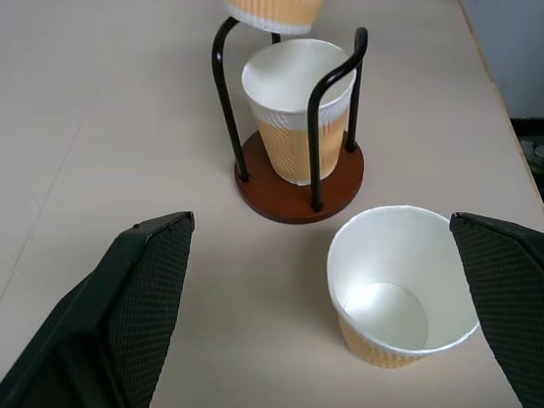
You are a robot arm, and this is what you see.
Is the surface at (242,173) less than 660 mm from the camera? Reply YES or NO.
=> YES
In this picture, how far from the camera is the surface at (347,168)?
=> 303 mm
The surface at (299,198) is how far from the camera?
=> 292 mm
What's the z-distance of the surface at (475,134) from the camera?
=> 321 mm
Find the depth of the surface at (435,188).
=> 297 mm
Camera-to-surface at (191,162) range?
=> 330 mm
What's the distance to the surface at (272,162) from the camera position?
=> 286 mm
